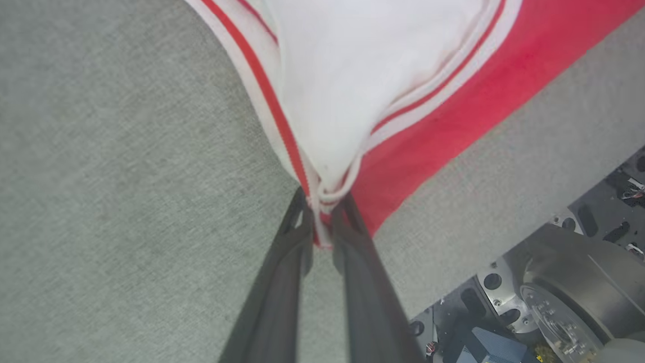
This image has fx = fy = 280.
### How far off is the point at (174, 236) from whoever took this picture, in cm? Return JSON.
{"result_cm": 14.4}

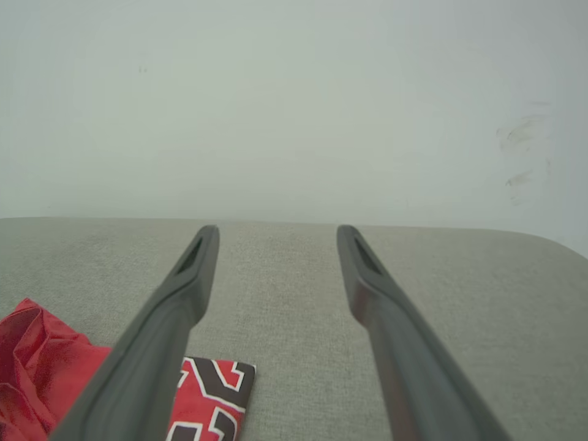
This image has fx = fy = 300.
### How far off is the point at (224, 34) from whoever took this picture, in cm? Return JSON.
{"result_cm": 55.8}

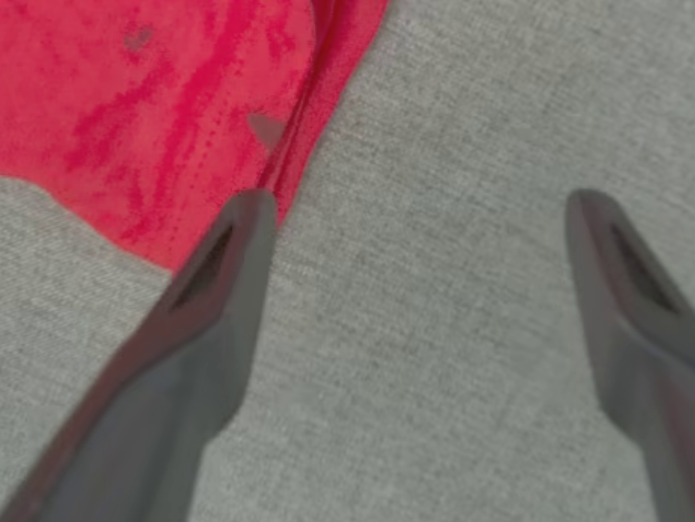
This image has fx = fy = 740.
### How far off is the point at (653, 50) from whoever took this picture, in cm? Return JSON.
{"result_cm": 16.2}

